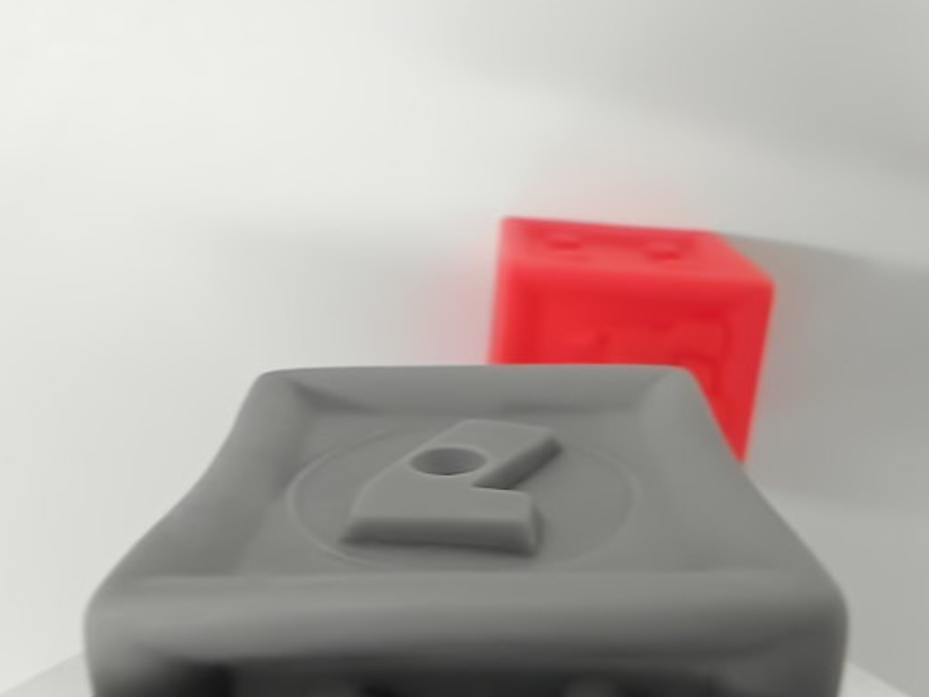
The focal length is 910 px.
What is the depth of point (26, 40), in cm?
21.9
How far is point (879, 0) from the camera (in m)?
0.215
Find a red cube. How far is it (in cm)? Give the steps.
Position in the image: (591, 294)
Edges: (496, 304), (762, 351)
Size in the image = √((762 - 496)² + (351 - 304)²) = 270 px
Actual size ≈ 5.4 cm
Depth = focal length · actual size / size in the image = 910 · 5.4 / 270 = 18.2 cm
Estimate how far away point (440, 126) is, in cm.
22.4
